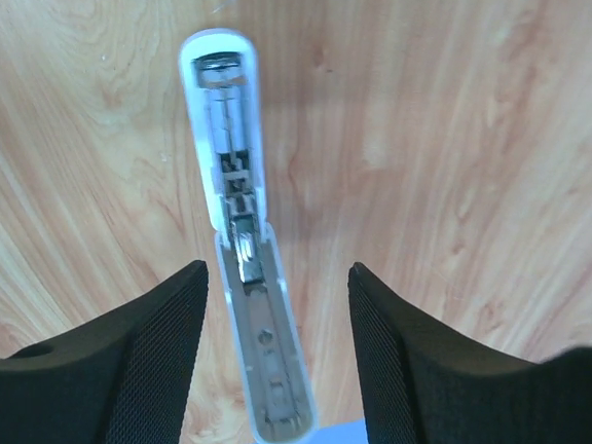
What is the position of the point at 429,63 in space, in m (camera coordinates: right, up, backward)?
(0.062, 0.074, -0.205)

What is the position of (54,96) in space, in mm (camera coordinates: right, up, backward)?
(-98, 51, -177)

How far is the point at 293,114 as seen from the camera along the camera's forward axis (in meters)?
0.208

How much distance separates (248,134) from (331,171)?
0.057 m

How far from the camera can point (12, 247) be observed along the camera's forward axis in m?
0.224

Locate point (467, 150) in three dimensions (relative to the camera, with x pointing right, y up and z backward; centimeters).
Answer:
(9.6, 4.0, -24.8)

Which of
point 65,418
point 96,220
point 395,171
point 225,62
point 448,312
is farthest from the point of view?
point 448,312

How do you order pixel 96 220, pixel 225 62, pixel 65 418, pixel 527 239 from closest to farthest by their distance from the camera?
pixel 65 418 < pixel 225 62 < pixel 96 220 < pixel 527 239

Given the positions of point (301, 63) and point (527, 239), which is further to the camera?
point (527, 239)

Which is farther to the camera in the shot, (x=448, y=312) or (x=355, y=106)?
(x=448, y=312)

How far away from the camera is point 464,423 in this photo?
53mm

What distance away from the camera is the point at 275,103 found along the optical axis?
20.2 centimetres

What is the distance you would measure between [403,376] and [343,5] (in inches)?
6.10

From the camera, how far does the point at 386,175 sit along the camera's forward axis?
248 mm

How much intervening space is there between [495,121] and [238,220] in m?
0.149

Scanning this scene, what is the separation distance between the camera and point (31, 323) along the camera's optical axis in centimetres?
26.5

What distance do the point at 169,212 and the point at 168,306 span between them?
13.5 cm

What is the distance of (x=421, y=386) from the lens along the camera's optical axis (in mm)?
62

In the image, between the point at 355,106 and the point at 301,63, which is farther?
the point at 355,106

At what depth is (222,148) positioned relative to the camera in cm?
19.7

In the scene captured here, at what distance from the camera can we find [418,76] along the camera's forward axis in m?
0.209

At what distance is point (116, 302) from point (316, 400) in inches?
9.35

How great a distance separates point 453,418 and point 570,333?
49.3 cm
